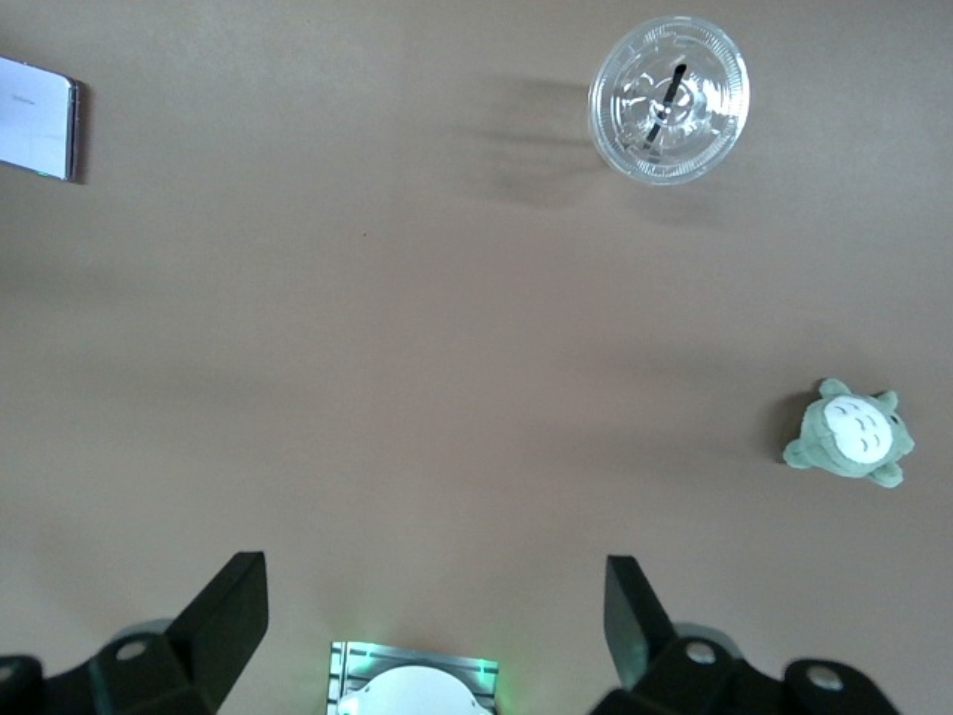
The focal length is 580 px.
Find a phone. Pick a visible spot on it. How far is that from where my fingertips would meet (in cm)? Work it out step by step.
Where the fingertips would meet: pixel (442, 569), depth ≈ 16.4 cm
Phone: pixel (37, 97), depth ≈ 48.6 cm
Ahead = object depth − fingertip depth = 48.6 − 16.4 = 32.2 cm
Right of the fingertips ≈ -36.5 cm
Down from the fingertips ≈ -28.3 cm
Total distance = √(ahead² + right² + down²) = √(32.2² + (-36.5)² + (-28.3)²) = 56.3 cm
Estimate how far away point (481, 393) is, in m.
0.57
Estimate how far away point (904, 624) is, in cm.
63.7
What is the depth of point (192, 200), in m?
0.52
